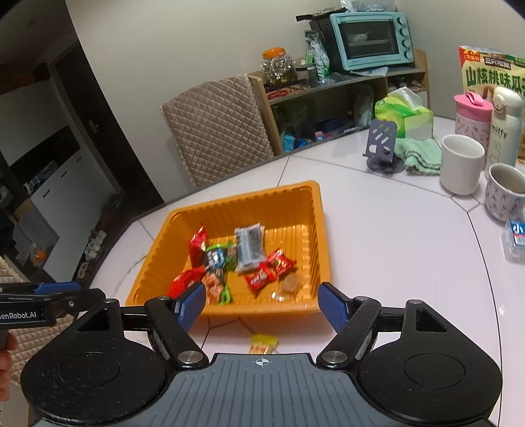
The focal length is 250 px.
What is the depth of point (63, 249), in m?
1.722
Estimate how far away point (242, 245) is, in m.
0.378
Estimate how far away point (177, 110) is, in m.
1.000
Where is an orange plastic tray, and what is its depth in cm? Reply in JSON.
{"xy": [315, 211], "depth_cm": 32.3}
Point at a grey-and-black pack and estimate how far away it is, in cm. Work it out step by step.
Location: (250, 247)
Edges: (236, 249), (263, 248)
Apparent size = sqrt((263 - 236)^2 + (249 - 248)^2) = 27 px
Actual size: about 4.2 cm
Depth = focal length * actual size / apparent size = 250 * 4.2 / 27 = 38.9 cm
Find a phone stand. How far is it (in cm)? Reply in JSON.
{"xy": [381, 144], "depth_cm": 41.5}
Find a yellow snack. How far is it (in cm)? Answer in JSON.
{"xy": [262, 343], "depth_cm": 26.8}
